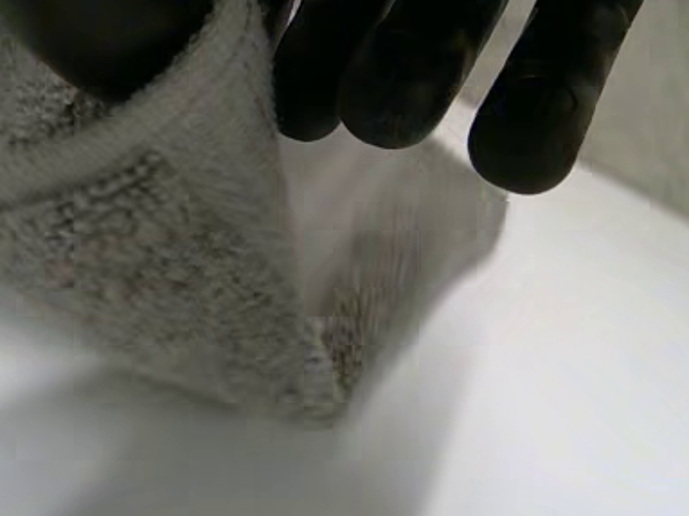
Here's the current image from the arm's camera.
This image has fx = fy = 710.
Tell me how much more distant the spot at (632, 157) is than the spot at (556, 409). No need to be exact. Tell me briefly.
The spot at (632, 157) is 28 cm farther back.

How far away does the spot at (538, 252) sit from the point where this was shot? No need to be exact. Tell me briefly.
Roughly 43 cm from the viewpoint.

How far is the spot at (614, 259) from where the picture was taken? No need to be exact. Tell me briefly.
Depth: 46 cm.

In the actual world, the spot at (556, 409) is how far from the spot at (632, 157)? No need to be exact. Tell me briefly.
That's roughly 35 cm.

Please compute the straight-line distance between the spot at (533, 401) and the spot at (565, 311). No need to be exact. Tell me briefly.
Estimated: 8 cm.

Compute the depth of the spot at (527, 428) in camera coordinates. No need to be exact. Tell me briefly.
The spot at (527, 428) sits about 32 cm away.

Is the spot at (565, 311) more than 60 cm from where the picture was taken?
No.

